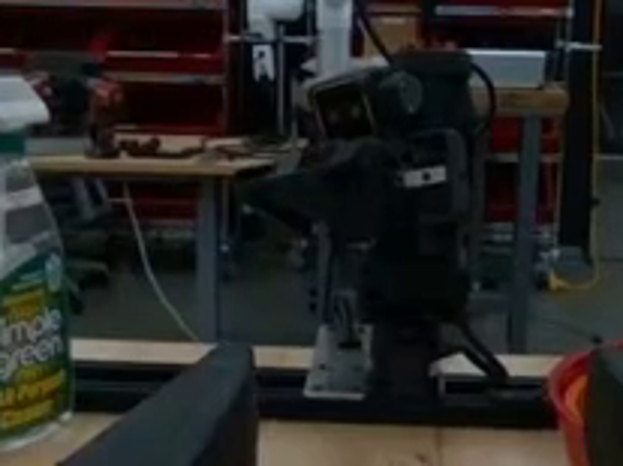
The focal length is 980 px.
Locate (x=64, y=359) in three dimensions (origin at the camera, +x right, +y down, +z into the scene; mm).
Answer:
(-193, 99, 778)

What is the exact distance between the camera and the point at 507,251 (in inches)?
141.33

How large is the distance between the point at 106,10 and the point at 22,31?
1.088ft

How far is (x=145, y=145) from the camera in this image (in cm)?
302.4

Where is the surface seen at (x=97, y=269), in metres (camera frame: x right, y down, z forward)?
(-0.806, 0.137, 3.744)

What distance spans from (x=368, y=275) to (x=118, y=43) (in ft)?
10.230

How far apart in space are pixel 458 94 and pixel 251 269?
331.4 cm

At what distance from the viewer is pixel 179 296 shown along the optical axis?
371.9cm

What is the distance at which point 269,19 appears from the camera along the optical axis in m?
2.723

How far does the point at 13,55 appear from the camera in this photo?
360.0 cm

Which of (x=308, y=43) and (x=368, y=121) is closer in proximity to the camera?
(x=368, y=121)

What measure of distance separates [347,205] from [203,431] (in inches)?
21.09

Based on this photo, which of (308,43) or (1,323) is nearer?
(1,323)

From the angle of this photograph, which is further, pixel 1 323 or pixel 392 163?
pixel 1 323

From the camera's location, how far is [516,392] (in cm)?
80.3

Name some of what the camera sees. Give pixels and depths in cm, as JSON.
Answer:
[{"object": "green spray bottle", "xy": [13, 308], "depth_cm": 73.6}]

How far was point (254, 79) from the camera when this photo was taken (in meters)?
3.452

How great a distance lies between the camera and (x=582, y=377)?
634mm
